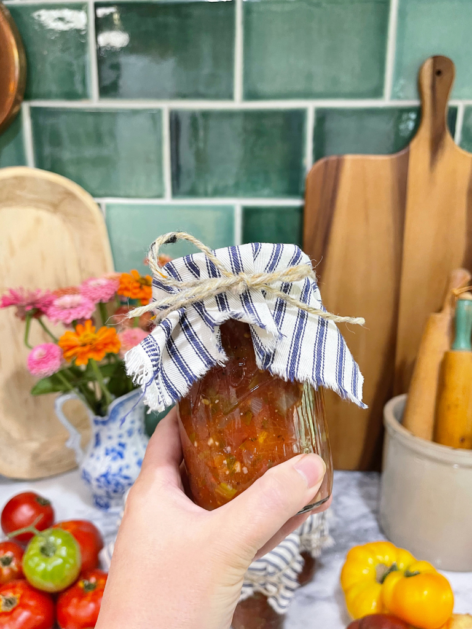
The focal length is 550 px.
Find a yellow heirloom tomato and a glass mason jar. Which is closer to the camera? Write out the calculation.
Yellow heirloom tomato: pixel (370, 575), depth ≈ 46.2 cm
Glass mason jar: pixel (247, 425), depth ≈ 31.5 cm
Comparison: 31.5 < 46.2
Closer: glass mason jar
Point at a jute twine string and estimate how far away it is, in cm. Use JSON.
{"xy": [225, 284], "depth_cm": 29.7}
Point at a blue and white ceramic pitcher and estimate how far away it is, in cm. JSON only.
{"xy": [110, 448], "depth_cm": 55.6}
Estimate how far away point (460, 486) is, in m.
0.47
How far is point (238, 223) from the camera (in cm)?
60.2
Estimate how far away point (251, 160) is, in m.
0.58
